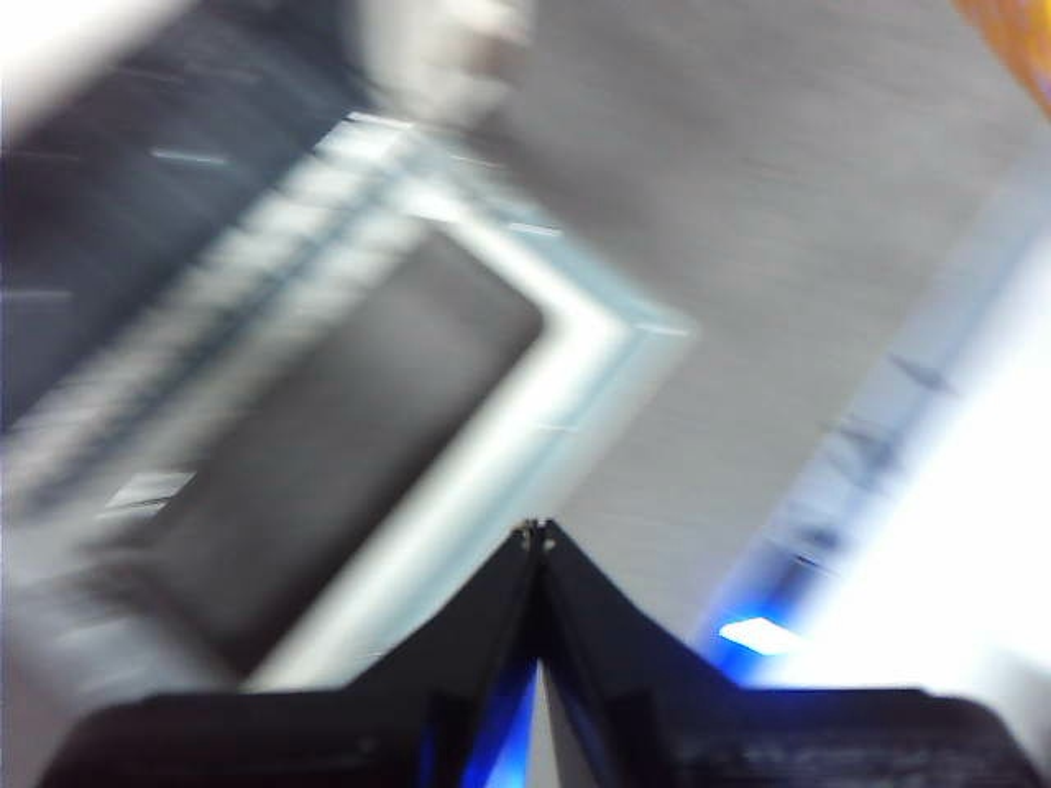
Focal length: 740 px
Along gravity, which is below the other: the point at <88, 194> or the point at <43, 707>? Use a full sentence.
Of the point at <88, 194> and the point at <43, 707>, the point at <43, 707> is lower.
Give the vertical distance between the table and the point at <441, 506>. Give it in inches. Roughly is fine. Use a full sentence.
Relative to the table, the height of the point at <441, 506> is 0 in.
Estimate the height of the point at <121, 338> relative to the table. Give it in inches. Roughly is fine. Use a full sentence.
The point at <121, 338> is 1 in above the table.
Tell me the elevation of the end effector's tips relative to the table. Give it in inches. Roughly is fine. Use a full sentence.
To bring its tips level with the table, the hand must descend 10 in.
